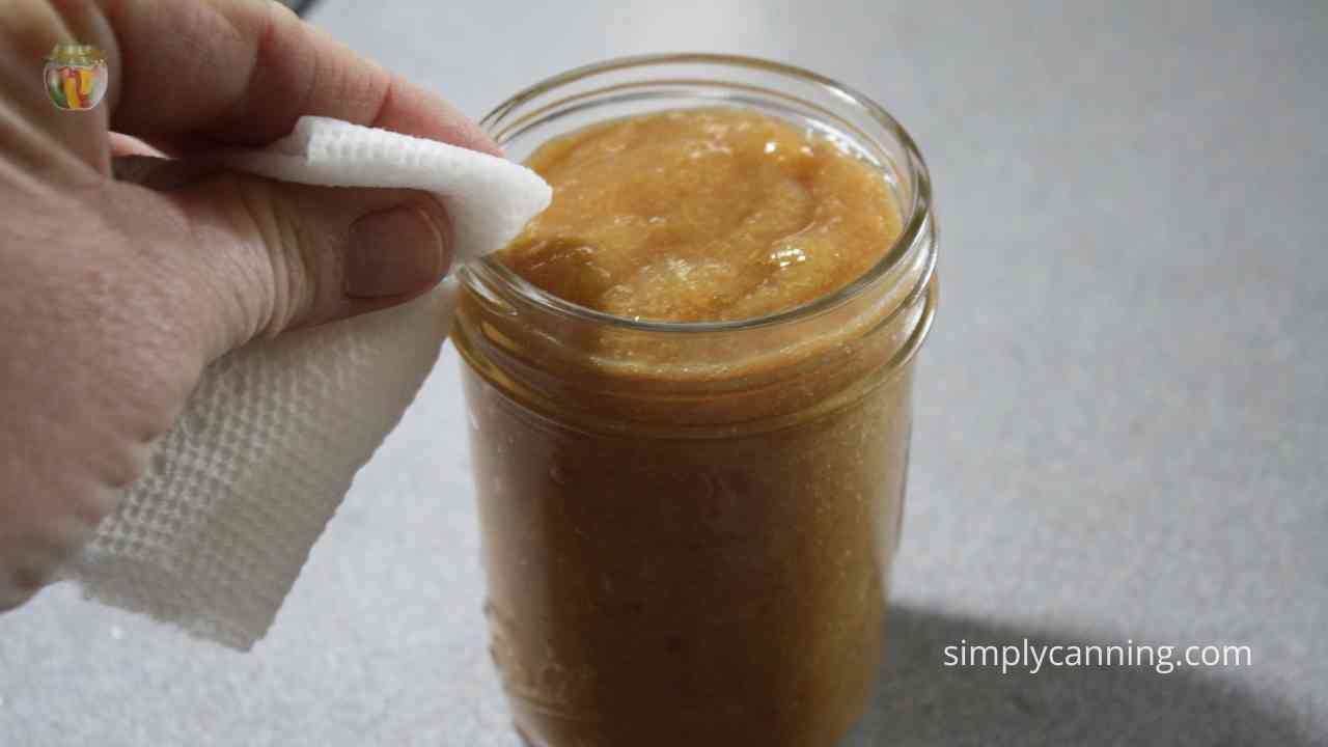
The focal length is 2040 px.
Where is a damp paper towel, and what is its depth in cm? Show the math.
Location: (293, 405)
Opposite edges: (157, 615), (455, 149)
Apparent span = sqrt((455 - 157)**2 + (615 - 149)**2) = 553 px
Real span ~ 7.9 cm
Depth = focal length * real span / apparent span = 2040 * 7.9 / 553 = 29.1 cm
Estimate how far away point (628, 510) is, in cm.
30.0
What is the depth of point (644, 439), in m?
0.289
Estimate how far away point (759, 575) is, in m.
0.309
